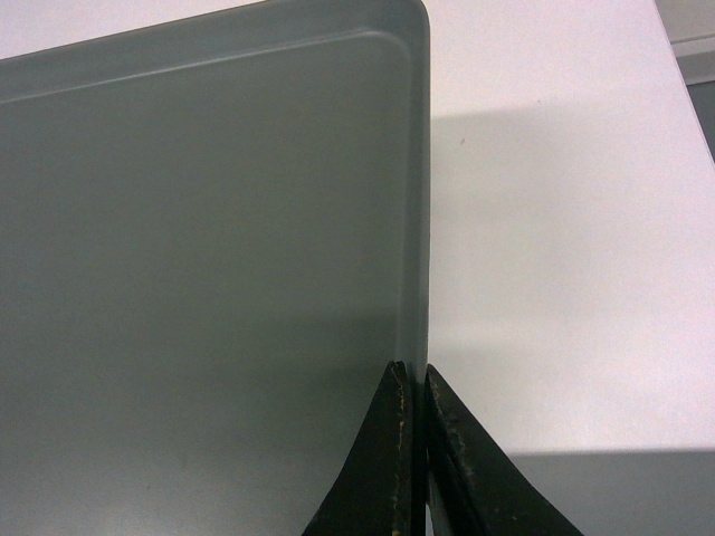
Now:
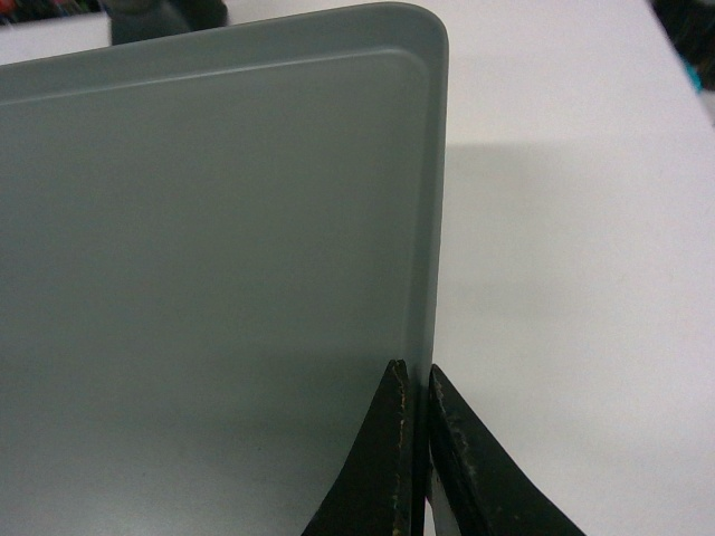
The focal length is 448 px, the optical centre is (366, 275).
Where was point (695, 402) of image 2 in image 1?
[517, 18]
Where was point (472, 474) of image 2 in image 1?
on the gripper
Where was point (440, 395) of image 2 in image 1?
on the gripper
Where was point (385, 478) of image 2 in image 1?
on the gripper
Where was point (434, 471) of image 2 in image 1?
on the gripper
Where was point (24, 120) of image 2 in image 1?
out of view
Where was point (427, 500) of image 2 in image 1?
on the gripper
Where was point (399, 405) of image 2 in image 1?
on the gripper
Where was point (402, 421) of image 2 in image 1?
on the gripper
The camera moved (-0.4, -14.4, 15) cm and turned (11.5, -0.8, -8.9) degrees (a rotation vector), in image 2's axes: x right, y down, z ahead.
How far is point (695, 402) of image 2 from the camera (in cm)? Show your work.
Match in image 1: (517, 18)
Lens distortion: small
Corrected for the turn = (517, 18) rotated by (-11.5, 0.8, 8.9) degrees = (540, 149)
Parallax in y = 149 - 402 = -253 px
Pixels from centre = 149 - 275 = -126 px
Depth = (focal length * move down - pixels from centre * move ahead) / parallax = (448 * (-14.4) - (-126) * 15) / (-253) = (-6451.2 - (-1890)) / (-253) = -4561.2 / (-253) = 18.0 cm
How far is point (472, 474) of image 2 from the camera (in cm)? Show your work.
Match in image 1: it moves with the camera, so can't triangulate
Depth by eye ≈ 6.9 cm
